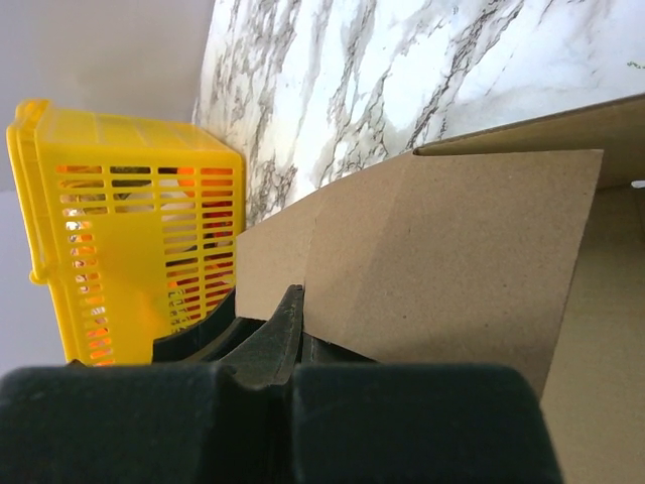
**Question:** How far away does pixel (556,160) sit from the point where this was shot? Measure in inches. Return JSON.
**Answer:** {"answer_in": 3.5}

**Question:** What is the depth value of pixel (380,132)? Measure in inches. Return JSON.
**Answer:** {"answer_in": 10.7}

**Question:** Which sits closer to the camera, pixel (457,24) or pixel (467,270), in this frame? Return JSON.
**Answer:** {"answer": "pixel (467,270)"}

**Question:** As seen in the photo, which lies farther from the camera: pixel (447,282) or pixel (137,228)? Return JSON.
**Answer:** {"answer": "pixel (137,228)"}

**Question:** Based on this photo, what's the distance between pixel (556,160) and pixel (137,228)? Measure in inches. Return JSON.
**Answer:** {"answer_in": 18.3}

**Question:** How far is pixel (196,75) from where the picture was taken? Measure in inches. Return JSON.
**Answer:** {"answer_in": 26.6}

